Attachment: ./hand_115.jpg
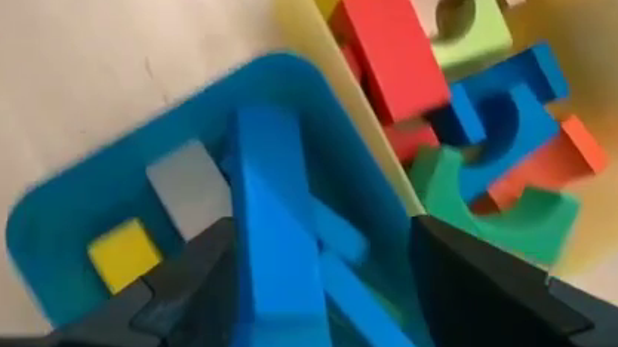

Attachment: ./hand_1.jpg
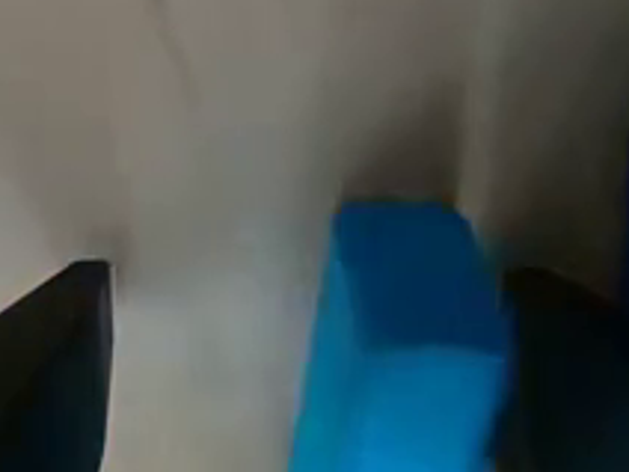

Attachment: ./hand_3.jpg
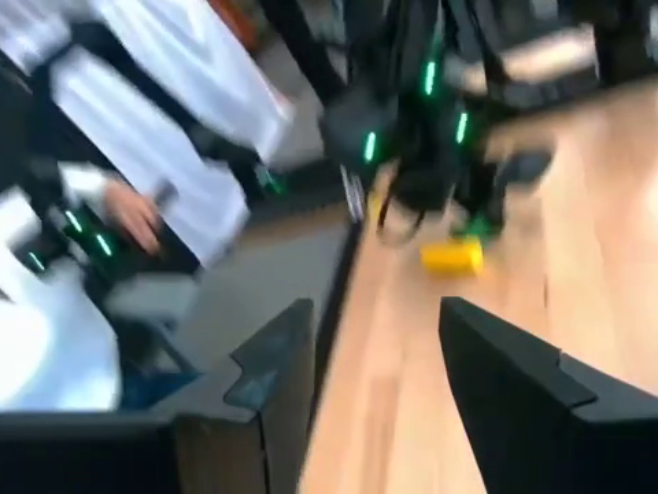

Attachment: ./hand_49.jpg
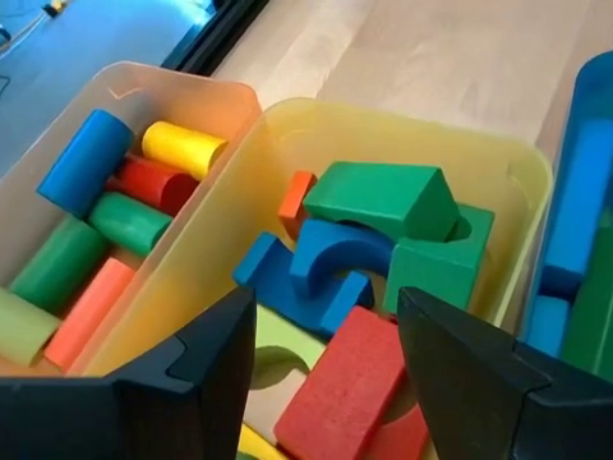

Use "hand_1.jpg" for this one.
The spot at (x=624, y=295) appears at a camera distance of 11 centimeters.
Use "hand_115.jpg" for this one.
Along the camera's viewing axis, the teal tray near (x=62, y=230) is 19 centimeters out.
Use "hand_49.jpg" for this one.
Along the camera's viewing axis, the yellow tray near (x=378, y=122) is 19 centimeters out.
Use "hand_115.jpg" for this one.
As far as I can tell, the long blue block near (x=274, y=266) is 18 centimeters from the camera.
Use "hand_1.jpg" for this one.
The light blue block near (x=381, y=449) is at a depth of 10 centimeters.
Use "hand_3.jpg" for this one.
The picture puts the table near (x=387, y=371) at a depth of 47 centimeters.
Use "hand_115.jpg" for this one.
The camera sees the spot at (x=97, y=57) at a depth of 23 centimeters.
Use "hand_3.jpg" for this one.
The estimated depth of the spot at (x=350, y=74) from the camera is 43 centimeters.
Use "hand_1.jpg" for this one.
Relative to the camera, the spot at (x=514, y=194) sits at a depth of 11 centimeters.
